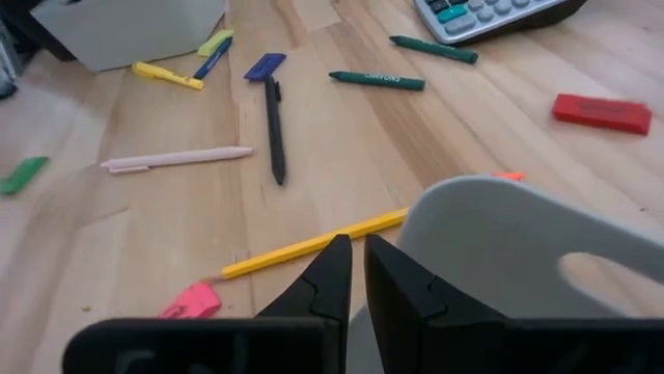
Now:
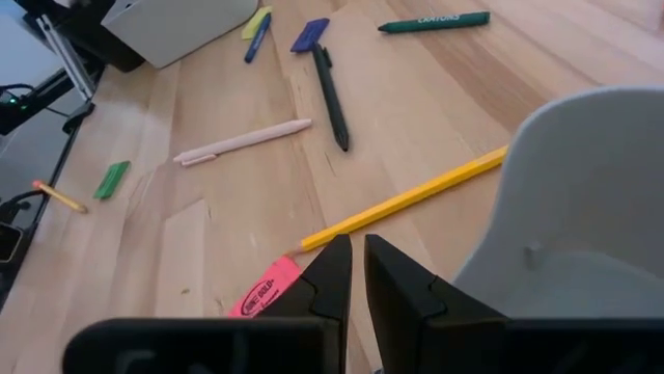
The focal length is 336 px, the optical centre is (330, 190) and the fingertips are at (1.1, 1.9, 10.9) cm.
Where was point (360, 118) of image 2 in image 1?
[299, 155]
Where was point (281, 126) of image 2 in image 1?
[222, 150]
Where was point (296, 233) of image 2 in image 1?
[216, 260]
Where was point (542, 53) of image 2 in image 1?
[460, 125]
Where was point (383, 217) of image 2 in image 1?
[308, 253]
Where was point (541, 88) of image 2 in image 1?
[455, 155]
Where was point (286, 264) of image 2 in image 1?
[204, 290]
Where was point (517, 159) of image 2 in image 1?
[415, 222]
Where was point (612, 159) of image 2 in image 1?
[485, 232]
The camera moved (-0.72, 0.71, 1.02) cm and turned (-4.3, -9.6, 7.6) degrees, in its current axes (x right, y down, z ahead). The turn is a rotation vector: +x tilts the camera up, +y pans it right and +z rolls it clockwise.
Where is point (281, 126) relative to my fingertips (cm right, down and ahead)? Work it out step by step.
Same point in image 1: (222, 150)
Lens distortion: small, but the shift is too small to rely on once the turn is undone
Estimated depth: about 26.4 cm
Right of the camera = (x - centre x) * depth / focal length = (281 - 330) * 26.4 / 336 = -3.8 cm
Down from the camera = (y - centre y) * depth / focal length = (126 - 190) * 26.4 / 336 = -5.0 cm
From the fingertips = (right, down, depth) - fingertips = (-3.8, -5.0, 26.4) - (1.1, 1.9, 10.9) = (-4.9, -6.9, 15.5) cm
Between the fingers? no
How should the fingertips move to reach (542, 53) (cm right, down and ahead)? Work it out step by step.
Same point in image 1: (460, 125)
Lens distortion: small, but the shift is too small to rely on once the turn is undone
Estimated depth: about 19.8 cm
Right of the camera: about 12.6 cm
Down from the camera: about -8.2 cm
From the fingertips = (right, down, depth) - fingertips = (12.6, -8.2, 19.8) - (1.1, 1.9, 10.9) = (11.5, -10.1, 8.9) cm
Between the fingers? no
